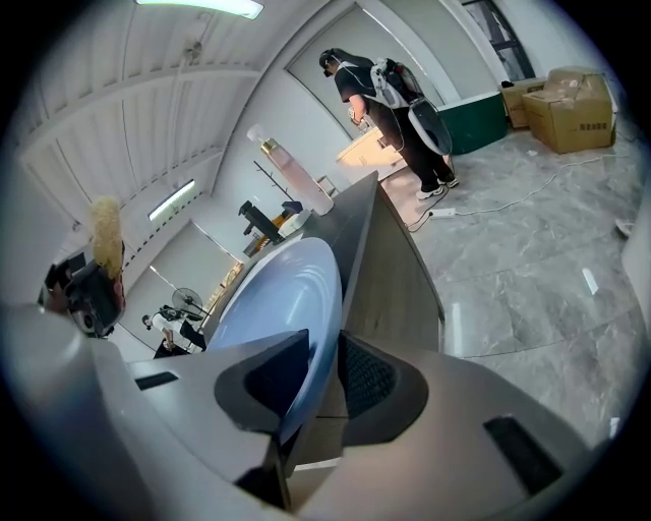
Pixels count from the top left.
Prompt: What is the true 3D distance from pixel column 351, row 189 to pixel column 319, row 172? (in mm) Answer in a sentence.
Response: The distance of pixel column 351, row 189 from pixel column 319, row 172 is about 2745 millimetres.

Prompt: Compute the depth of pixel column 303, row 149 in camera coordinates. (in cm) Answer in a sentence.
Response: The z-distance from the camera to pixel column 303, row 149 is 244.2 centimetres.

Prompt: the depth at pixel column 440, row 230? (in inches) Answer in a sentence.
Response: From where the picture was taken, pixel column 440, row 230 is about 37.8 inches away.

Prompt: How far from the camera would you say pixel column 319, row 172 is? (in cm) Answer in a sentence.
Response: Along the camera's viewing axis, pixel column 319, row 172 is 268.5 centimetres out.

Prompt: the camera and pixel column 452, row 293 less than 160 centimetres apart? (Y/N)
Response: Y

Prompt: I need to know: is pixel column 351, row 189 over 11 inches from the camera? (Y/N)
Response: Y

